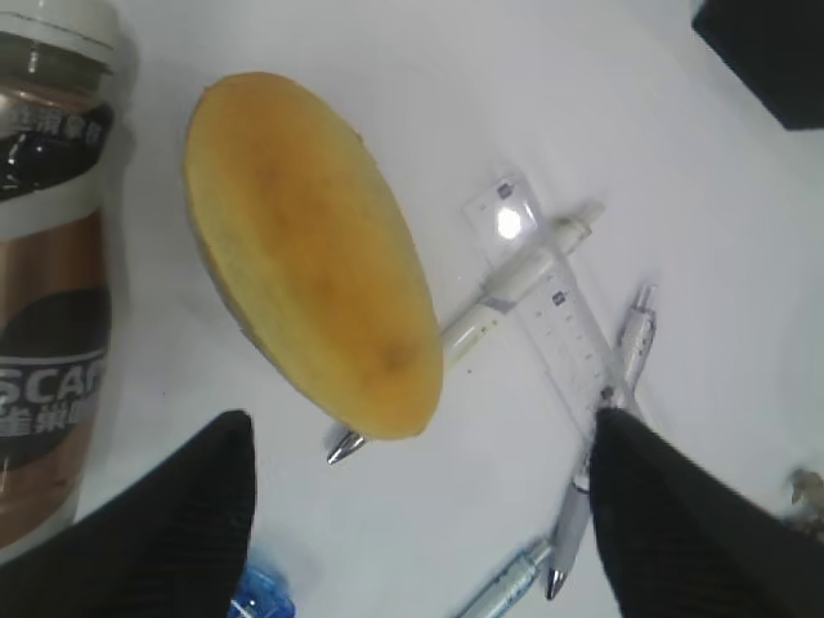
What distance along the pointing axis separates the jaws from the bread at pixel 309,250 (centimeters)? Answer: 5.9 cm forward.
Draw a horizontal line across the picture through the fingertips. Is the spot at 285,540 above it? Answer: No.
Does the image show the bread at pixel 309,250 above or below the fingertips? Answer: In the image, the bread at pixel 309,250 is above the fingertips.
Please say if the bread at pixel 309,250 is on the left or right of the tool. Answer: Left, as far as I can tell.
